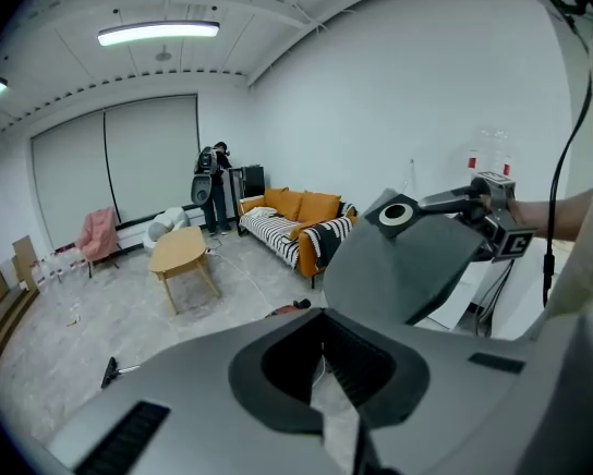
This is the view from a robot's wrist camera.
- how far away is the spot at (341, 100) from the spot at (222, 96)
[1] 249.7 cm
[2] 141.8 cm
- [1] 249.7 cm
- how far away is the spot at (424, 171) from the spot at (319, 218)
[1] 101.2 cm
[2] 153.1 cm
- [1] 101.2 cm
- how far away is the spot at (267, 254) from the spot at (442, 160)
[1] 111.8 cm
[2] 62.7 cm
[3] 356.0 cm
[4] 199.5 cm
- [4] 199.5 cm
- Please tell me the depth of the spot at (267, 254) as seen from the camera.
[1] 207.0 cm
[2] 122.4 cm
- [1] 207.0 cm
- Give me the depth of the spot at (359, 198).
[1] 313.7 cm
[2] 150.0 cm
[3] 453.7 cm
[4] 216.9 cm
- [2] 150.0 cm
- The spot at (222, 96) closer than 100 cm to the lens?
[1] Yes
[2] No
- [2] No
